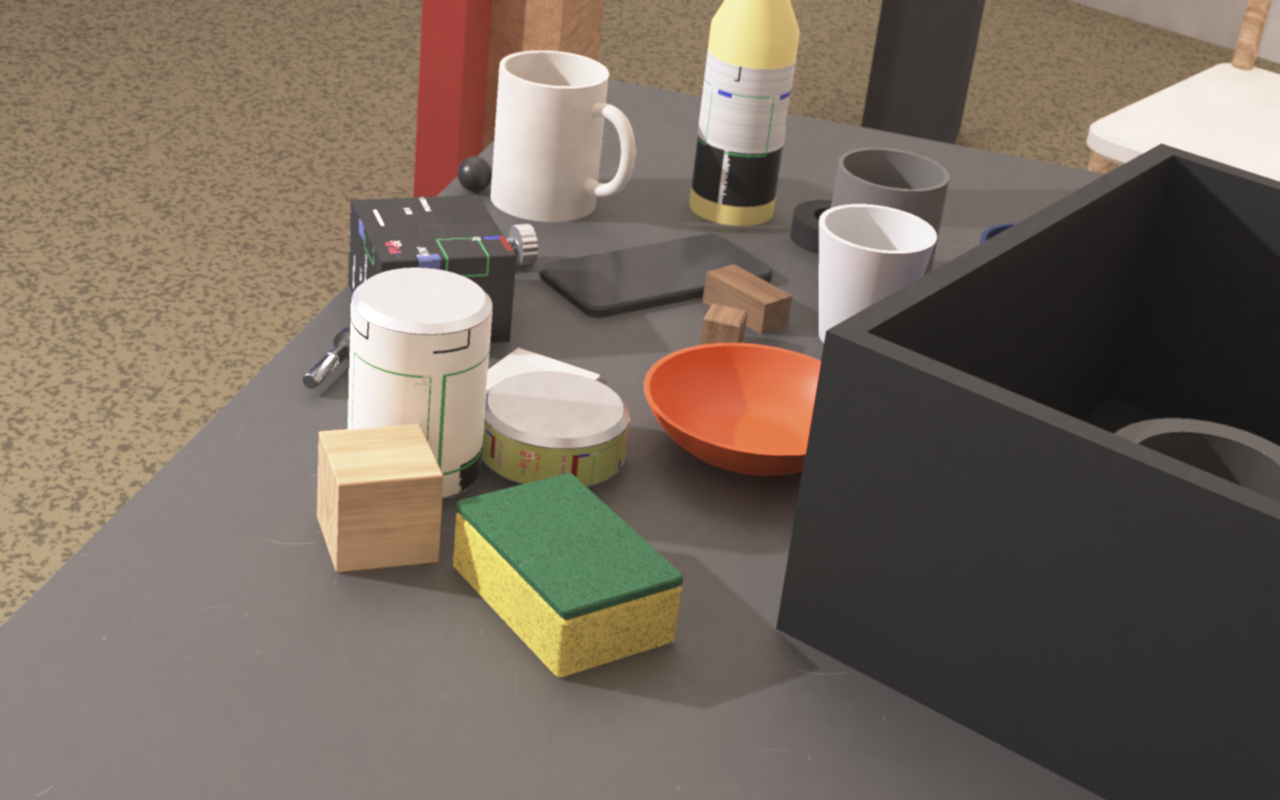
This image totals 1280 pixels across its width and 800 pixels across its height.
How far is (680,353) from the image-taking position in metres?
1.13

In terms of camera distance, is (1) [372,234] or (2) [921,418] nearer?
(2) [921,418]

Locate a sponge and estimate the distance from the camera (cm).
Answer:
(566, 573), 90.5 cm

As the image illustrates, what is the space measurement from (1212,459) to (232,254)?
1.99m

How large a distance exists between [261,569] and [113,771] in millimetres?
164

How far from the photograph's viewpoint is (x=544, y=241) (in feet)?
4.39

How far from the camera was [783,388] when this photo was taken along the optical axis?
1.15m

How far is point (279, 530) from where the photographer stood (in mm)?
985

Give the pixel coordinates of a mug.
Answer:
(554, 137)

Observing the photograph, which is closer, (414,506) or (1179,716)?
(1179,716)

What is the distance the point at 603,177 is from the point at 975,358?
0.52 m

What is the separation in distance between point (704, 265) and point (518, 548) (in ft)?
1.44

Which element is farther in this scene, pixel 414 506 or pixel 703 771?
pixel 414 506

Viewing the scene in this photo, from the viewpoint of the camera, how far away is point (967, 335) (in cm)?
97.5

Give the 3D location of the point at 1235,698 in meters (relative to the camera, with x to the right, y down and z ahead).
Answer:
(0.254, 0.127, 0.802)

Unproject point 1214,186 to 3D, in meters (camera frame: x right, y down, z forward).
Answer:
(0.342, -0.127, 1.119)

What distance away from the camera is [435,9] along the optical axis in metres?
2.44

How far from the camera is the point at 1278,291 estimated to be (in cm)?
111.7

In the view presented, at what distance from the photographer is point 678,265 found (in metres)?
1.31
